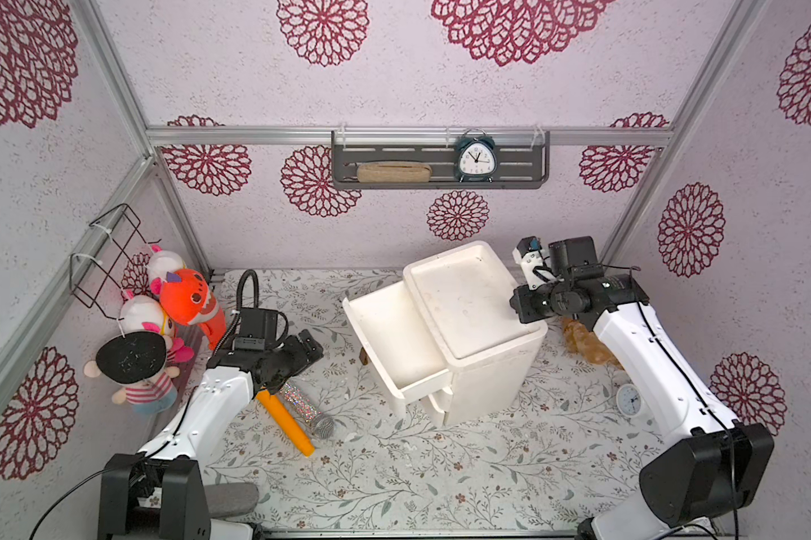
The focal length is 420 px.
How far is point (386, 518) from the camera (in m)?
0.815
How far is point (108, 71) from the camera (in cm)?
82.0
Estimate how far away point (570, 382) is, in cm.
100.5
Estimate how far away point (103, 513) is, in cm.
42.5
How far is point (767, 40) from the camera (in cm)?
74.5
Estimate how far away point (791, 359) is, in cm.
70.8
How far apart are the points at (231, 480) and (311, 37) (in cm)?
89.4
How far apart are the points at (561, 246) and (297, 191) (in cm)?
69.6
